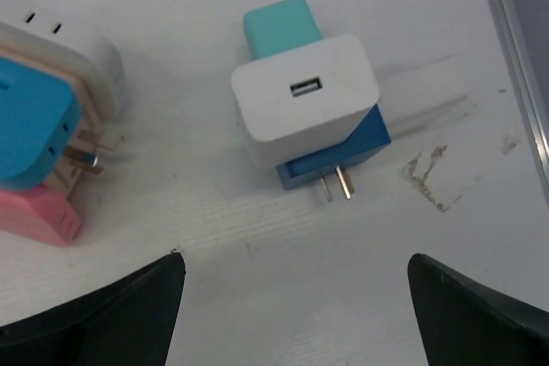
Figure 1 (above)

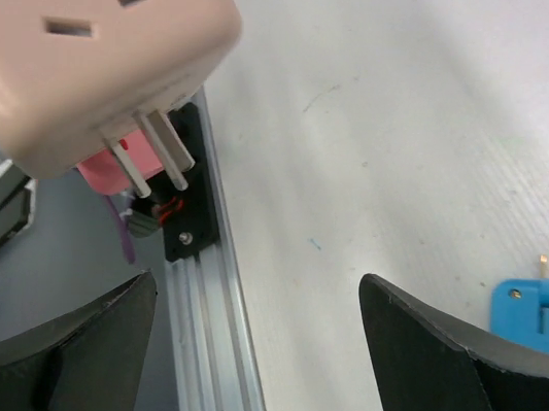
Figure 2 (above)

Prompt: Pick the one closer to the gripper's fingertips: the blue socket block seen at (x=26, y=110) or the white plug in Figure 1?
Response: The white plug

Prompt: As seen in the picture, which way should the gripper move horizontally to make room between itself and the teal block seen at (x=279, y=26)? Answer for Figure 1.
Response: Right

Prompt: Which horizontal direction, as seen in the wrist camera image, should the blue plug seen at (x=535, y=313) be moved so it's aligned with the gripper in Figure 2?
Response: Left

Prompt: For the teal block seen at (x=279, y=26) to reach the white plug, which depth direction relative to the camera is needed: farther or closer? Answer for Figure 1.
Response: Closer

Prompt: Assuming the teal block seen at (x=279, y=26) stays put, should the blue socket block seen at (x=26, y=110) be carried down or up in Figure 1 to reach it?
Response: Up

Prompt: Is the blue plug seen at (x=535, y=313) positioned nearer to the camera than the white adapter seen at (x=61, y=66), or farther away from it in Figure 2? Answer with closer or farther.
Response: Farther

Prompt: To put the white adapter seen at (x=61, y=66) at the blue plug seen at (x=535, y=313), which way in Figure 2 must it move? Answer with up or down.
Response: Down

